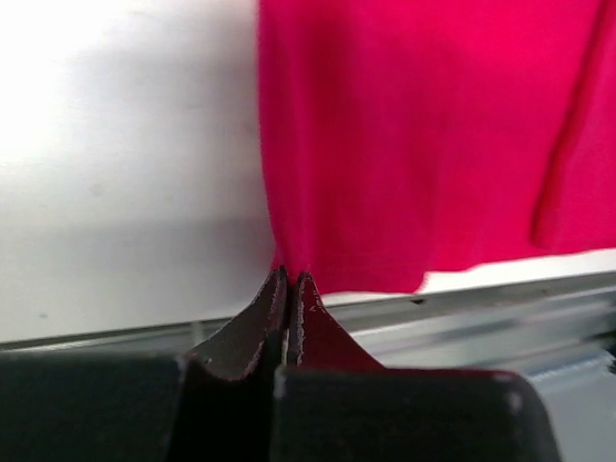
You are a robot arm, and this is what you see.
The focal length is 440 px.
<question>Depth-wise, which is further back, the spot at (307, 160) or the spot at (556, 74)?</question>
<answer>The spot at (556, 74).</answer>
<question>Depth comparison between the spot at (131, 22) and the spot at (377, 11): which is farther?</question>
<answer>The spot at (377, 11).</answer>
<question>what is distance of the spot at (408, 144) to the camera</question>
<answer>0.165 m.</answer>
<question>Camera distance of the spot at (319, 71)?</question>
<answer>0.140 m.</answer>
